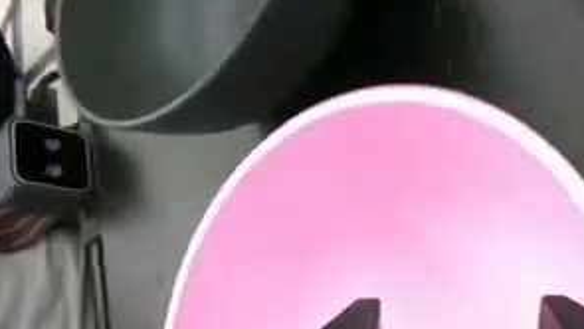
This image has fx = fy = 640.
Tell me: pixel (513, 94) or pixel (559, 318), which is nearer the camera?

pixel (559, 318)

Camera-to-pixel (482, 84) range, in cm? Round it. Spell it out.

twenty-six centimetres

Length of the straight line joining pixel (559, 318) and pixel (327, 86), in cm? Round it. Spell it out.

twenty-five centimetres

Tell me the distance from the camera to pixel (327, 86). [cm] Round it. Spell it out.

thirty-three centimetres

